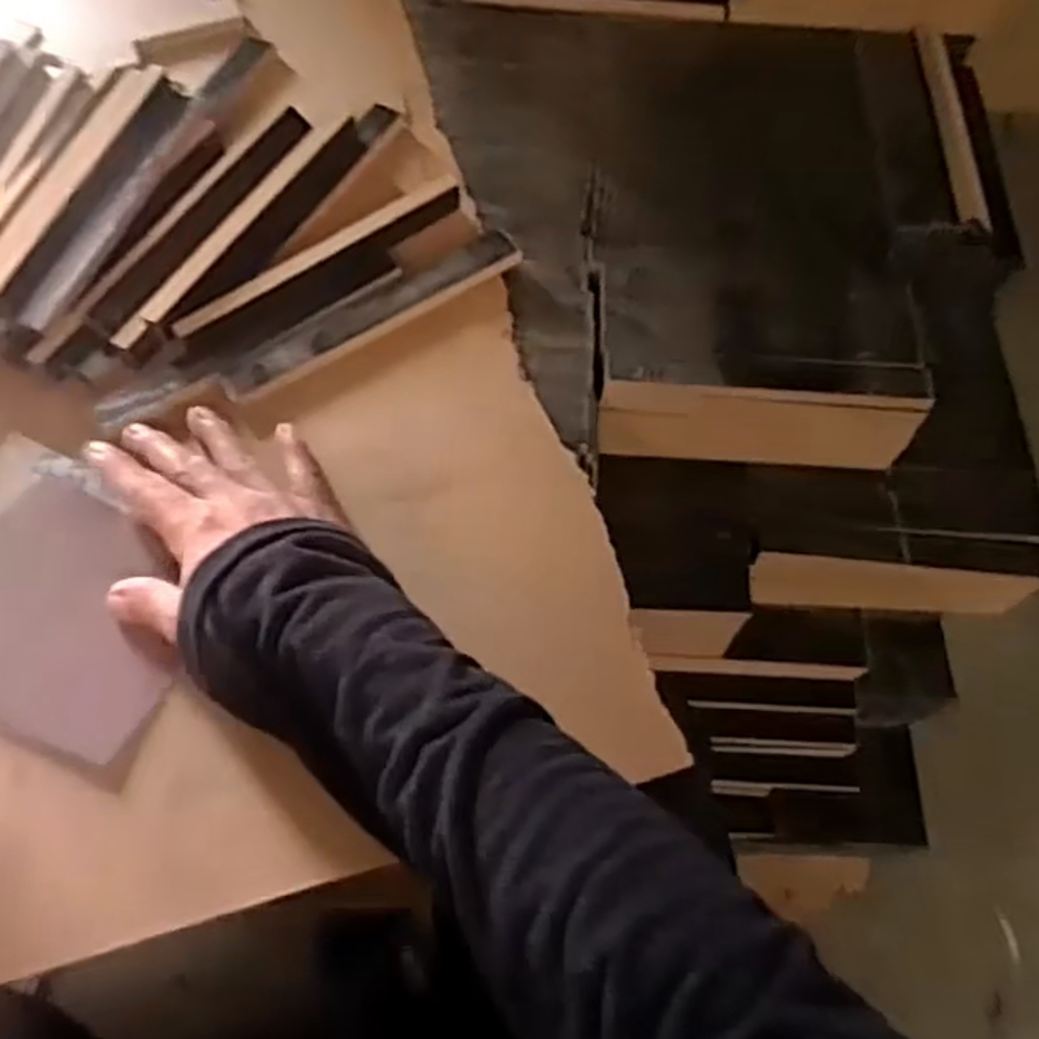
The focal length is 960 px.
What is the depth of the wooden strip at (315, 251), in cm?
51.7
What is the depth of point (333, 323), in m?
0.49
